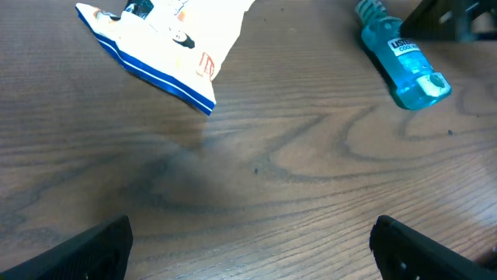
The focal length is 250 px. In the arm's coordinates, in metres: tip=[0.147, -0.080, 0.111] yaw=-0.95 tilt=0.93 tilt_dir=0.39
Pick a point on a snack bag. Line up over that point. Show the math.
Snack bag: pixel (169, 38)
Where the gripper would land: (205, 244)
Gap right in the picture ≈ -0.047 m
Gap up in the picture ≈ 0.138 m
Picture right, in the arm's axes = (cos(yaw), sin(yaw)) = (cos(-0.95), sin(-0.95)) = (0.582, -0.813)
Picture up, in the arm's axes = (-sin(yaw), cos(yaw)) = (0.813, 0.582)
Move = gap right × picture right + gap up × picture up = -0.047 × (0.582, -0.813) + 0.138 × (0.813, 0.582) = (0.085, 0.119) m
Goal = tip + move = (0.147, -0.080) + (0.085, 0.119) = (0.232, 0.039) m
Distance to move = √(0.085² + 0.119²) = 0.146 m
Lined up before the move (within 0.02 m)? 0.146 ≥ 0.02, so no
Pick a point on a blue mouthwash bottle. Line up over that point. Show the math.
Blue mouthwash bottle: pixel (423, 86)
Where the gripper would land: (205, 244)
Gap right in the picture ≈ 0.239 m
Gap up in the picture ≈ 0.176 m
Picture right, in the arm's axes = (cos(yaw), sin(yaw)) = (cos(-0.95), sin(-0.95)) = (0.582, -0.813)
Picture up, in the arm's axes = (-sin(yaw), cos(yaw)) = (0.813, 0.582)
Move = gap right × picture right + gap up × picture up = 0.239 × (0.582, -0.813) + 0.176 × (0.813, 0.582) = (0.282, -0.092) m
Goal = tip + move = (0.147, -0.080) + (0.282, -0.092) = (0.429, -0.172) m
Distance to move = √(0.282² + (-0.092)²) = 0.297 m
Lined up before the move (within 0.02 m)? 0.297 ≥ 0.02, so no
